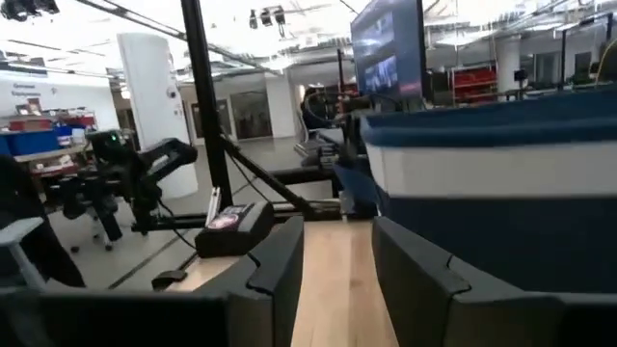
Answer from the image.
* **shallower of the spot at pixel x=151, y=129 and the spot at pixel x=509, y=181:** The spot at pixel x=509, y=181
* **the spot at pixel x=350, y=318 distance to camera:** 0.4 meters
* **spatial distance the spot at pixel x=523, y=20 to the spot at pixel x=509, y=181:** 5.5 meters
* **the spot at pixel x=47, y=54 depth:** 4.4 meters
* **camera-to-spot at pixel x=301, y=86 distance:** 4.9 meters
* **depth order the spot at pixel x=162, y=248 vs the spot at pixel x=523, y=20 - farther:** The spot at pixel x=523, y=20
